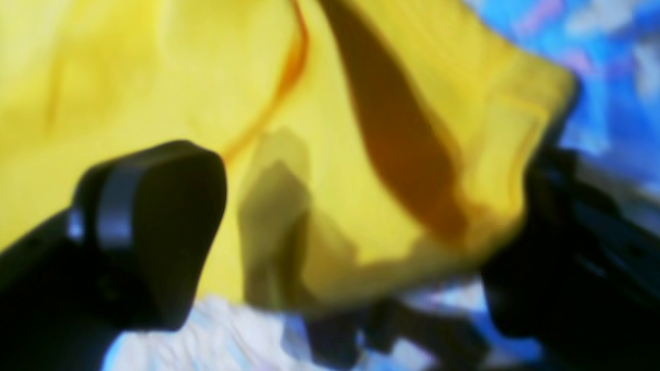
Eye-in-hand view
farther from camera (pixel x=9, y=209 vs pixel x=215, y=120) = Pixel x=9, y=209.
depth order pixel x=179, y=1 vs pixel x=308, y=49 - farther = Pixel x=179, y=1.
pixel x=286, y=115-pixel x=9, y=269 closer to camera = Pixel x=9, y=269.
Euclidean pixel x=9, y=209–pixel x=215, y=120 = 8.9 cm.
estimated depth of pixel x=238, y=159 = 13.3 cm.
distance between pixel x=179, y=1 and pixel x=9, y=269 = 12.8 cm.
